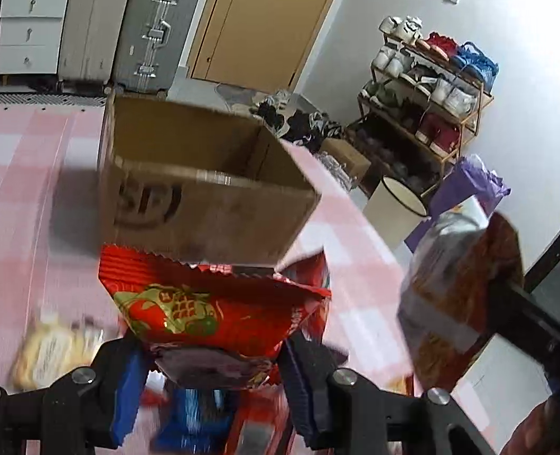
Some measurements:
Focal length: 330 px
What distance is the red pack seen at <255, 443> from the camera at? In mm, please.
196 millimeters

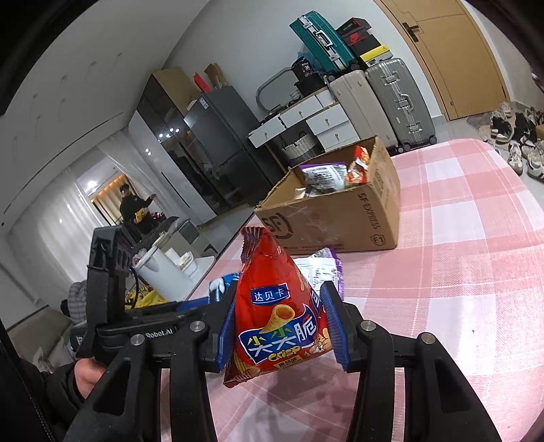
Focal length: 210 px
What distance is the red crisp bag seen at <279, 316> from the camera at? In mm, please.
95 millimeters

